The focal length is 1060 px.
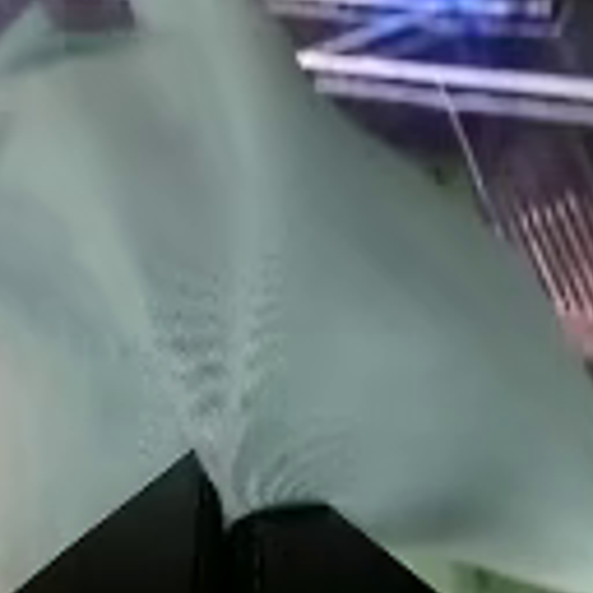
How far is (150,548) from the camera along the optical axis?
120 mm

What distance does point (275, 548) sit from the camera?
12.5 cm

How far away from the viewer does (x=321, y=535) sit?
0.128 m

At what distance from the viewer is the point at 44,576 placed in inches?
4.35

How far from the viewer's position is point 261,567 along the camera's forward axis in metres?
0.124

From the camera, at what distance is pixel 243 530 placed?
13.4 cm
